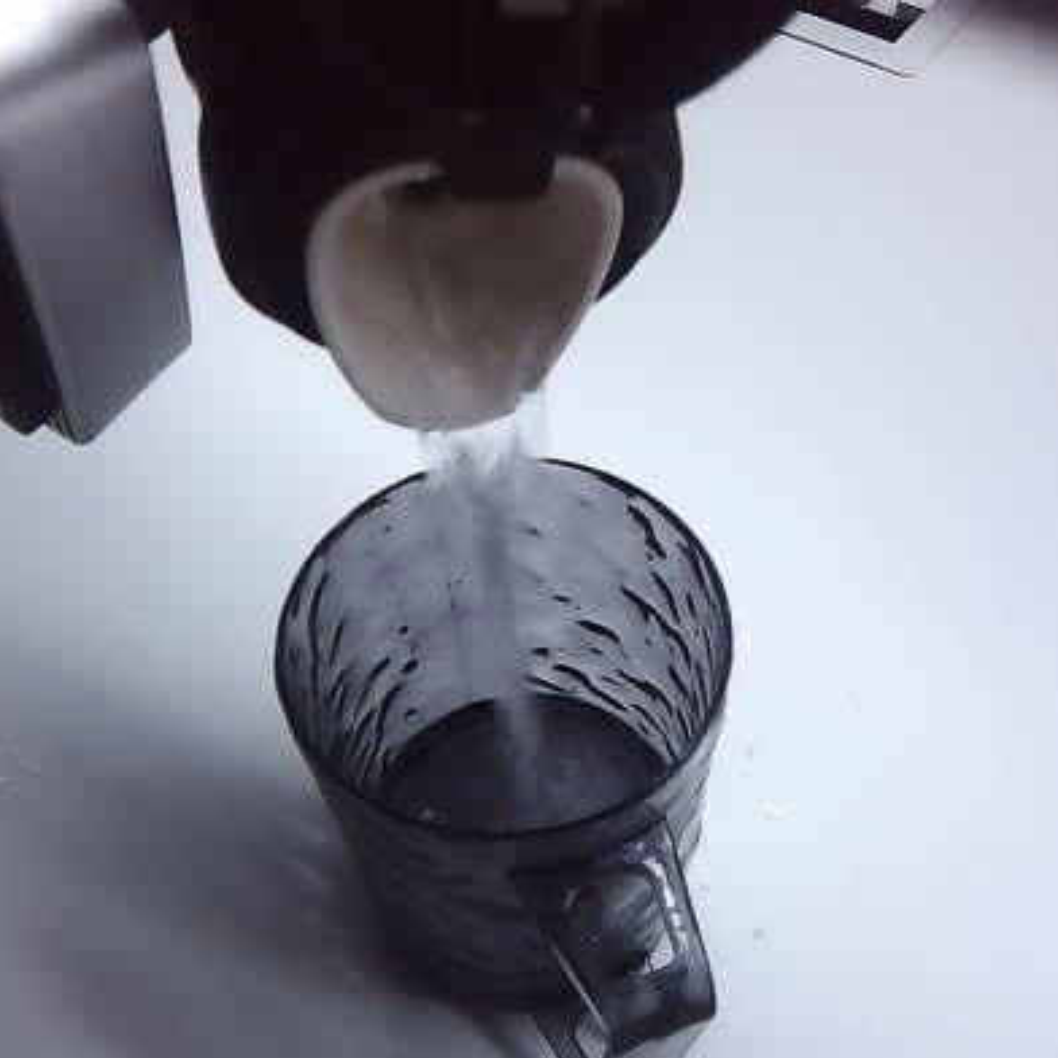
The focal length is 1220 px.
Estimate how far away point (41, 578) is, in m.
0.339
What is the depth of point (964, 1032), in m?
0.260
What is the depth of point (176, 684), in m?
0.318
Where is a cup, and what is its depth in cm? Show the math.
Location: (503, 721)
Edges: (487, 1003), (510, 493)
Size in pixels = sqrt((510 - 487)^2 + (1003 - 493)^2) = 511 px
True size: about 10.9 cm
Distance = focal length * true size / size in pixels = 1220 * 10.9 / 511 = 26.0 cm
